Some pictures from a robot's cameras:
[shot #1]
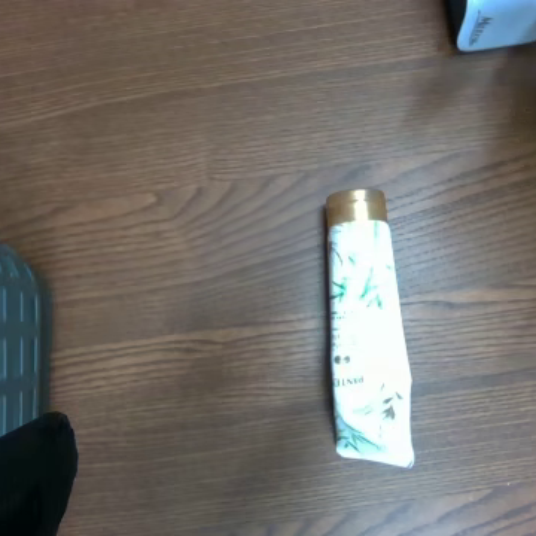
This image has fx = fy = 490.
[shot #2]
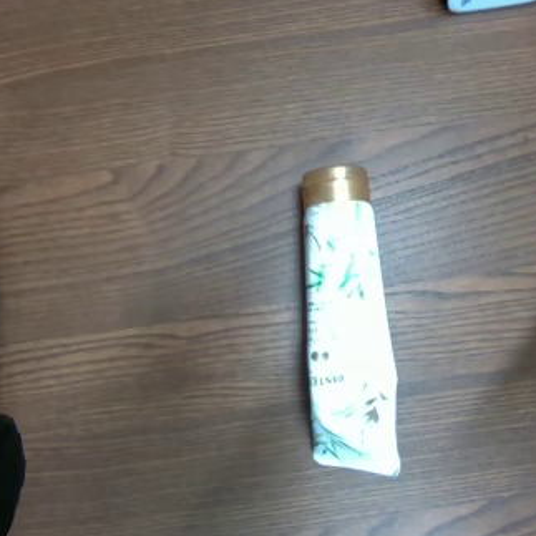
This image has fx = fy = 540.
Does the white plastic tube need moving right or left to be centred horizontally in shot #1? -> left
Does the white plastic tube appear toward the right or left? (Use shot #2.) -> right
